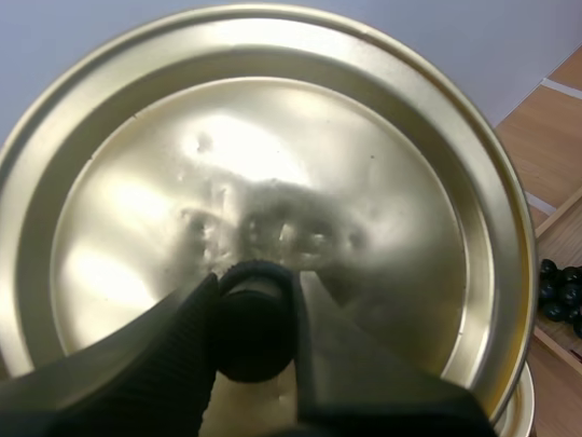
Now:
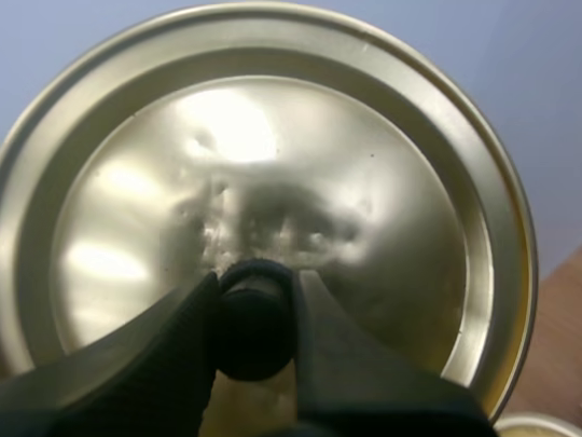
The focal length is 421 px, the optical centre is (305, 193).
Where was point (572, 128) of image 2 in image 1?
[492, 4]
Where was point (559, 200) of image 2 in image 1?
[472, 85]
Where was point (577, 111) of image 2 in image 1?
out of view
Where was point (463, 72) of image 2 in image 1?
out of view
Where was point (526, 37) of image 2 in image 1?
out of view
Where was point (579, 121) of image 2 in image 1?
out of view
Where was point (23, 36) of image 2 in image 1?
out of view
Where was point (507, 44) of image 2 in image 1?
out of view
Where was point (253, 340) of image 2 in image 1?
moved
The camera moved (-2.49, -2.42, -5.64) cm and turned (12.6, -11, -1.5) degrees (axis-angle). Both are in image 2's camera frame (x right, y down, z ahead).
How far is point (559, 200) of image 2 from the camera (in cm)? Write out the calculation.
Same point in image 1: (472, 85)
Lens distortion: small
Without the rotation = (472, 85) rotated by (-12.6, 11, 1.5) degrees = (569, 180)
Parallax in y = 180 - 200 = -20 px
Pixels from centre = 180 - 193 = -13 px
Depth = (focal length * move down - pixels from centre * move ahead) / parallax = (421 * (-2.42) - (-13) * (-5.64)) / (-20) = (-1018.82 - 73.32) / (-20) = -1092.14 / (-20) = 54.6 cm
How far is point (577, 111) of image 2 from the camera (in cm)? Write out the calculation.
Same point in image 1: out of view, so can't triangulate
Depth ≈ 50.2 cm
